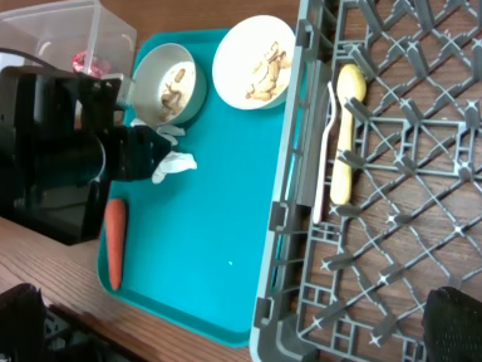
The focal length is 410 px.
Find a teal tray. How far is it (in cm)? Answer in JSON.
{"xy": [196, 233], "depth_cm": 56.6}
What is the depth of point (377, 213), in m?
0.44
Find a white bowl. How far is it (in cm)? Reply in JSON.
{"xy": [241, 84], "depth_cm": 54.8}
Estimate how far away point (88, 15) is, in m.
0.66
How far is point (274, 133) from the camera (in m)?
0.53
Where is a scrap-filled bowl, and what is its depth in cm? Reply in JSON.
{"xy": [168, 76], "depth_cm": 62.2}
